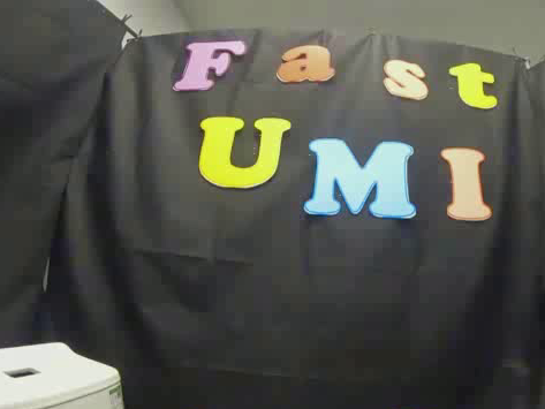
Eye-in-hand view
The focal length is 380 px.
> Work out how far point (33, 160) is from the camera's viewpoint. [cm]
approx. 113.2 centimeters
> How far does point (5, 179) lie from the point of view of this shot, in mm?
approx. 1022 millimeters
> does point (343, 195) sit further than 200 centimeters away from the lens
no
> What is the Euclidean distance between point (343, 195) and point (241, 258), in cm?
approx. 39.2 centimeters
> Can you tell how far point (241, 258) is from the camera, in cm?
approx. 115.2 centimeters
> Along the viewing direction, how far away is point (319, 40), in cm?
approx. 139.0 centimeters
